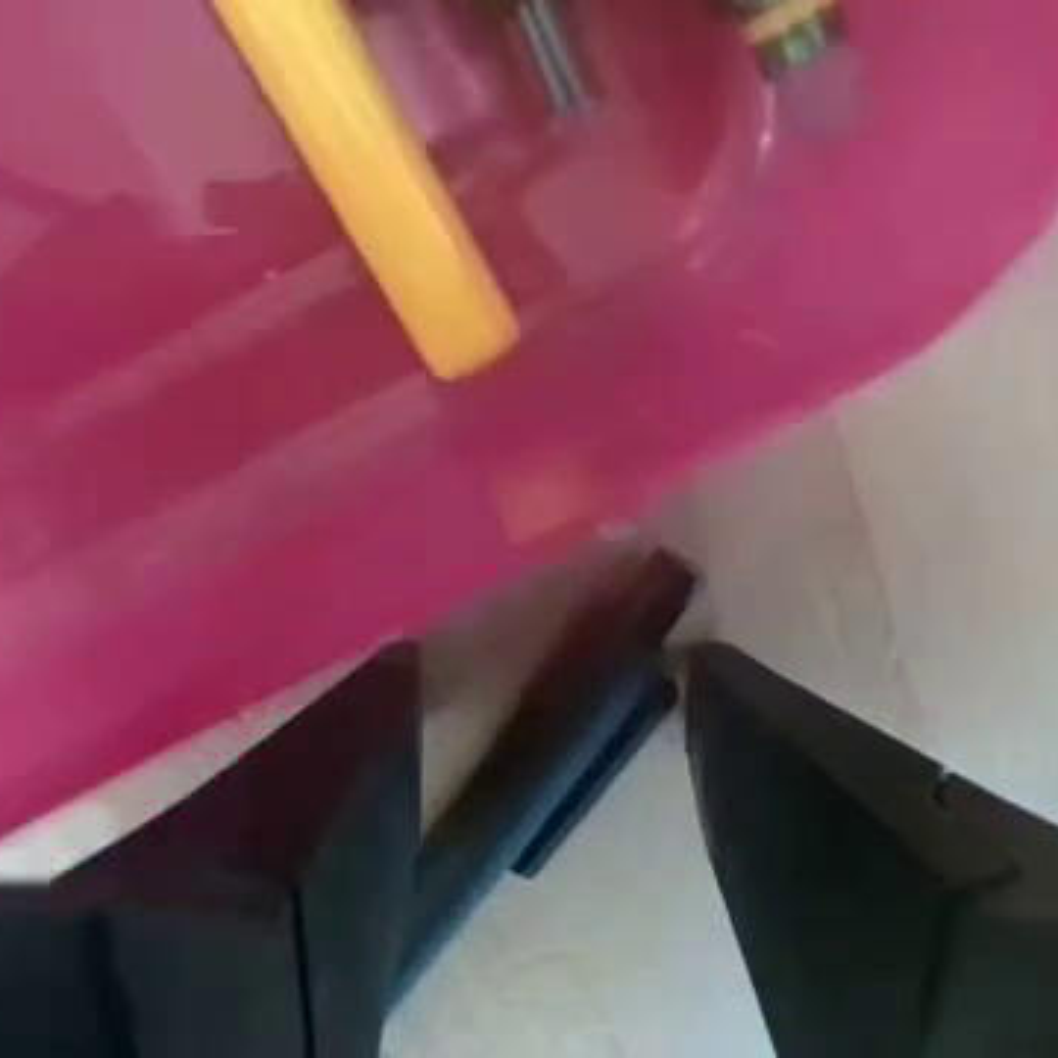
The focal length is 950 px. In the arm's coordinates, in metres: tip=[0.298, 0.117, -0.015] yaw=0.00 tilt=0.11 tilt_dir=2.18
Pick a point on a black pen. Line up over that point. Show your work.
Black pen: at (548, 739)
Spot straight below the gripper: (564, 693)
Offset right in the image ≈ -0.002 m
Offset up in the image ≈ -0.003 m
Image right, in the arm's axes = (cos(yaw), sin(yaw)) = (cos(0.00), sin(0.00)) = (1.000, 0.000)
Image up, in the arm's axes = (-sin(yaw), cos(yaw)) = (0.000, 1.000)
Move = offset right × image right + offset up × image up = -0.002 × (1.000, 0.000) + (-0.003) × (0.000, 1.000) = (-0.002, -0.003) m
New position = tip + move = (0.298, 0.117) + (-0.002, -0.003) = (0.296, 0.114) m
Length of the move = √((-0.002)² + (-0.003)²) = 0.004 m
Lined up before moving (within 0.02 m)? 0.004 < 0.02, so yes
